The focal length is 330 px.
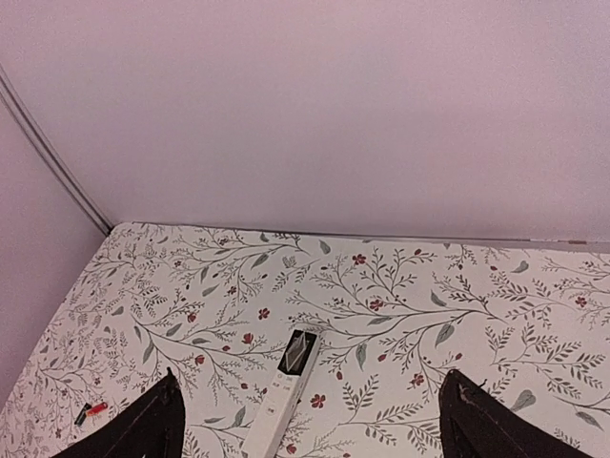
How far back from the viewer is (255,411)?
32.3 centimetres

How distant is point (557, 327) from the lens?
0.909 feet

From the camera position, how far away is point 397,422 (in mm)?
275

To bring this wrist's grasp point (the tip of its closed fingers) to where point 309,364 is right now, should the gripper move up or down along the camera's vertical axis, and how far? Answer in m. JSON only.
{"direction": "down", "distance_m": 0.099}

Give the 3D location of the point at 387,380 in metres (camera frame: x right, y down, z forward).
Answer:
(0.085, 0.161, 0.310)

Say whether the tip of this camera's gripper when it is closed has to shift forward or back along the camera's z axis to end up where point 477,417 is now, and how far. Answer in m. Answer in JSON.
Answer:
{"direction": "back", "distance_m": 0.027}

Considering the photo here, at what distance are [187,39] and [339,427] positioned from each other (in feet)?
1.49

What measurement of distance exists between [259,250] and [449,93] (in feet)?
1.14

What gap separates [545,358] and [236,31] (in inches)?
18.80

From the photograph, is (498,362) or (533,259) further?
(533,259)

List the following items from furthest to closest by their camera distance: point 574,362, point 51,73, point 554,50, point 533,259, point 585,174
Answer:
point 51,73 → point 533,259 → point 585,174 → point 574,362 → point 554,50

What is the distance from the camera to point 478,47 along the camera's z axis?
0.769 feet

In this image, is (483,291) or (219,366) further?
(219,366)

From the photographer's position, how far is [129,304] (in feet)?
1.65

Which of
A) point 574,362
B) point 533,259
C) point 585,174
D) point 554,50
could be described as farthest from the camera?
point 533,259

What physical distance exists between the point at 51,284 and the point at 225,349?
0.53m

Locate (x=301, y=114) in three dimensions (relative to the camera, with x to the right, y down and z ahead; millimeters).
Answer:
(-5, -127, 354)

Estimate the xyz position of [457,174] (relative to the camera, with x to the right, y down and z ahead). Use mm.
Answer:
(174, -61, 344)

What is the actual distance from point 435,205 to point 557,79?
0.703 ft

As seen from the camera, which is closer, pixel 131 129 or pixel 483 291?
pixel 483 291

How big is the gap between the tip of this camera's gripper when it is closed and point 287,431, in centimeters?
26.4

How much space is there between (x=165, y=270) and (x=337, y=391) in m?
0.37

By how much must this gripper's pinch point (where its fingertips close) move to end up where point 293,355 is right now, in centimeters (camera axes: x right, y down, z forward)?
(-1.6, 8.7, 24.1)

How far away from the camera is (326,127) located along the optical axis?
0.36 metres

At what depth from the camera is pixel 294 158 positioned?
0.41m

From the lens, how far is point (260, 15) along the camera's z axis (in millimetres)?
276

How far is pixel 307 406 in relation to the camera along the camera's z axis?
314 millimetres
